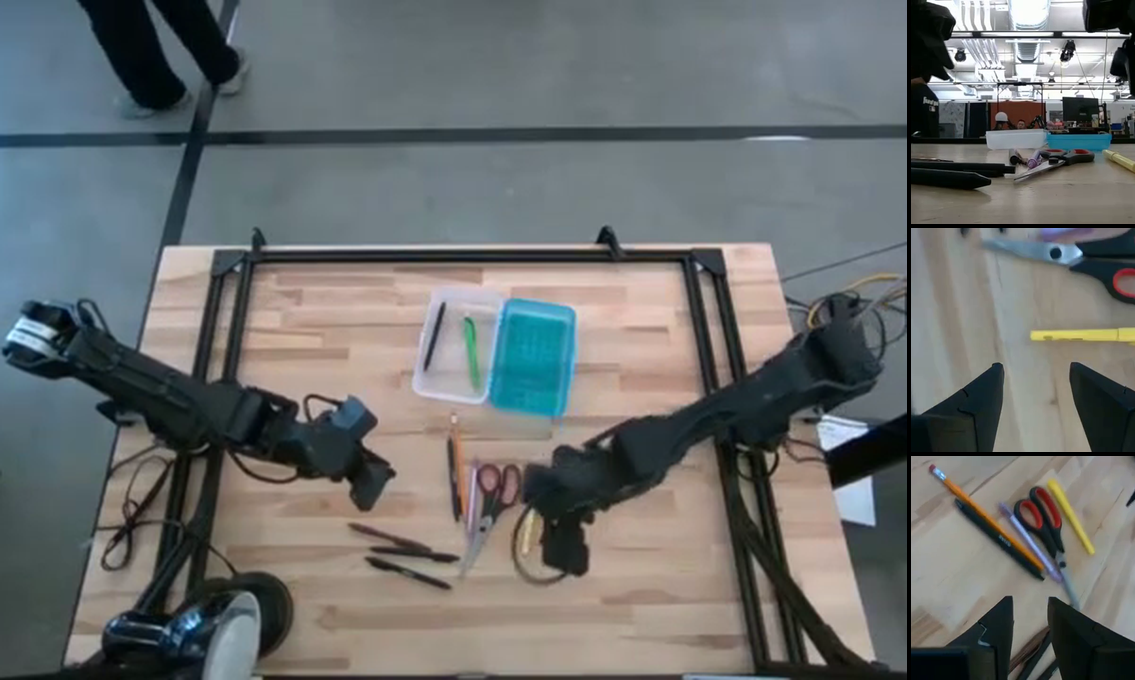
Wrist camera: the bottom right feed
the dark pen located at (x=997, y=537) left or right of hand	left
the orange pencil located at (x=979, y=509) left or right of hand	left
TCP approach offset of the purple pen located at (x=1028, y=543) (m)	0.18
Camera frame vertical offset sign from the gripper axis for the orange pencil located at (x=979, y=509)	up
